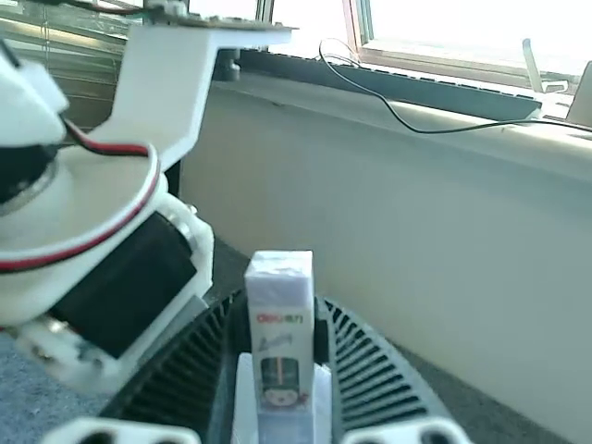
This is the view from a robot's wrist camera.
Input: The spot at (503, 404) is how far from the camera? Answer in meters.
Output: 0.433 m
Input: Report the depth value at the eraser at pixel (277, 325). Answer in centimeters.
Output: 11.3 cm
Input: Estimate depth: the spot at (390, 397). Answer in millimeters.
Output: 85 mm
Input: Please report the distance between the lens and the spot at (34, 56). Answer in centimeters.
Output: 54.7 cm
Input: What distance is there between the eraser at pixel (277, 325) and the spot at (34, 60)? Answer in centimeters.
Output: 60.9 cm
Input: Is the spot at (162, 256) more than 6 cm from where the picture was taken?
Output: yes
